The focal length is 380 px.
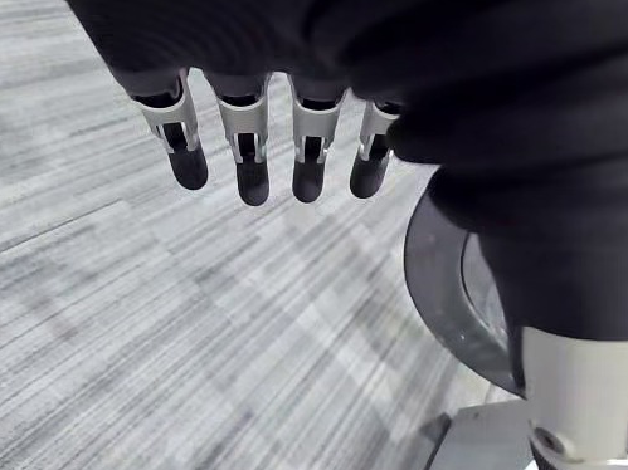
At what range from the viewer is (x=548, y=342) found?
0.067m

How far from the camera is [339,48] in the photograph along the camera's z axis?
0.212ft

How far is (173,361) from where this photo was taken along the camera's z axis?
577mm

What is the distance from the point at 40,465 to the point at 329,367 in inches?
16.95

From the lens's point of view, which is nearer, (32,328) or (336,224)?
(32,328)

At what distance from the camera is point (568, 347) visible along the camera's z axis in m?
0.066

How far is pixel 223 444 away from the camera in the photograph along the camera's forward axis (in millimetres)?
555

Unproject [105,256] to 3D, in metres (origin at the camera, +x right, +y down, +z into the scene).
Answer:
(-0.325, 0.035, 0.600)

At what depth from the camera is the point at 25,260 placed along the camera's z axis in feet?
1.794

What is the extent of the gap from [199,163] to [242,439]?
530mm

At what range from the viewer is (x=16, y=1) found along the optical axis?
0.721m

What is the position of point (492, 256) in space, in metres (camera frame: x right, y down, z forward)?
(0.033, 0.004, 0.069)

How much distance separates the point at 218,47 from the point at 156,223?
0.639 metres

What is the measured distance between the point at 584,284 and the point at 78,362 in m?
0.612

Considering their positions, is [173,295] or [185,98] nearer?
[185,98]

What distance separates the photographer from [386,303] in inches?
32.99

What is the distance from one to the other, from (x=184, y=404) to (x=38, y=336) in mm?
214

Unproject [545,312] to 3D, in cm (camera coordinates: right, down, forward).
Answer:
(4.0, 1.3, 6.4)

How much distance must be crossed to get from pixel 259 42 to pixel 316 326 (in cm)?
68.1

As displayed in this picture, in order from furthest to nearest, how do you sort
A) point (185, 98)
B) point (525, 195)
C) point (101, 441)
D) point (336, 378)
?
point (336, 378), point (101, 441), point (185, 98), point (525, 195)

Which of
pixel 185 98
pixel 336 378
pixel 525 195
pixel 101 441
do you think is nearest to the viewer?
pixel 525 195

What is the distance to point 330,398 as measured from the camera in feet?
2.190

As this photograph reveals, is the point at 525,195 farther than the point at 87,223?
No
